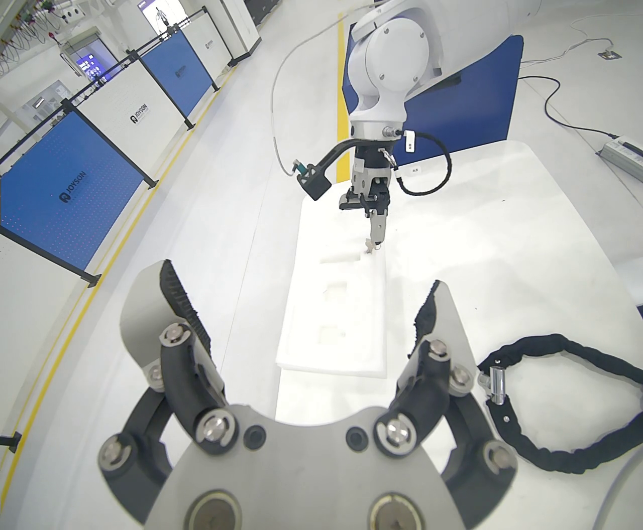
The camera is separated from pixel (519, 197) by 0.49 m.
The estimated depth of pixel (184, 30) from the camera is 3.78 m.
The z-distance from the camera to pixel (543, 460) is 0.26 m.
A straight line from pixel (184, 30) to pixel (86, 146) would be 3.11 m long.
